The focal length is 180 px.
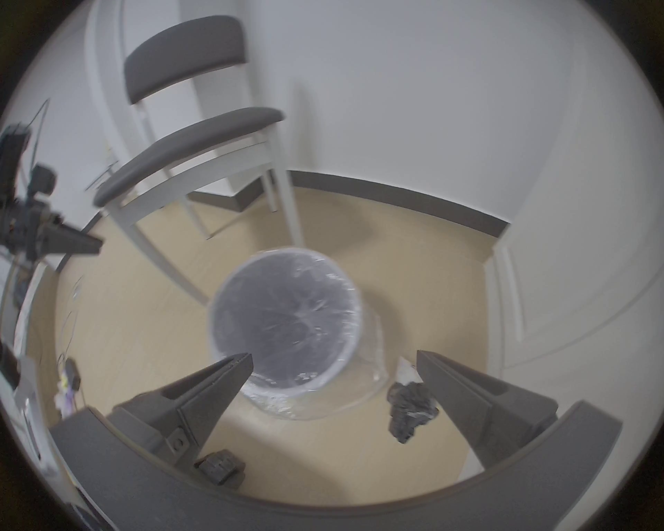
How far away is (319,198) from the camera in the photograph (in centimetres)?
81.4

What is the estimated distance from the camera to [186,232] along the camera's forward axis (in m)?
0.741

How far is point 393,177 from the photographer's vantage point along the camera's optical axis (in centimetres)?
67.2

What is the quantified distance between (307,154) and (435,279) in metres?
0.746

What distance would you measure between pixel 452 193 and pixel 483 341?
1.811 feet

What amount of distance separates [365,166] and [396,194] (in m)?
0.180

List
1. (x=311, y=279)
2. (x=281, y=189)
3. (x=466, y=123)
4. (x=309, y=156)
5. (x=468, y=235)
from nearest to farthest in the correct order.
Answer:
(x=311, y=279) < (x=281, y=189) < (x=466, y=123) < (x=468, y=235) < (x=309, y=156)

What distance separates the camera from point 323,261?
0.284 metres

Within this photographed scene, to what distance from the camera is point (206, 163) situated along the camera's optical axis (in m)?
0.233

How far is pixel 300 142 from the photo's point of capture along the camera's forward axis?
2.298ft

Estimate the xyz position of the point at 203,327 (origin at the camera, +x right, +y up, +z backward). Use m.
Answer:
(-0.396, -0.188, -0.461)

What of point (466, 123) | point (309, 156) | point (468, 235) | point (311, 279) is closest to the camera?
point (311, 279)

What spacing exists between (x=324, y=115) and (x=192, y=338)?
909mm

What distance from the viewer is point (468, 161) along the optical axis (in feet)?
1.587

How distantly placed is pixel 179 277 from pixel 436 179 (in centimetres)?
89.9

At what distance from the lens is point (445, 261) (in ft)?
1.861

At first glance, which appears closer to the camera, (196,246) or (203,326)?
(203,326)

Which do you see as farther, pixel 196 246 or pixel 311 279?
pixel 196 246

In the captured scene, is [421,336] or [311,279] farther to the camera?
[421,336]

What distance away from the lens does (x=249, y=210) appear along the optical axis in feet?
2.623

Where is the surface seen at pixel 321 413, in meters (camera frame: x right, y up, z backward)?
(-0.024, -0.333, -0.333)

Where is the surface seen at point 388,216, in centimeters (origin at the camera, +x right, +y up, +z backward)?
(23.6, 21.0, -72.0)

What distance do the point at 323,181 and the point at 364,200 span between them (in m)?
0.216
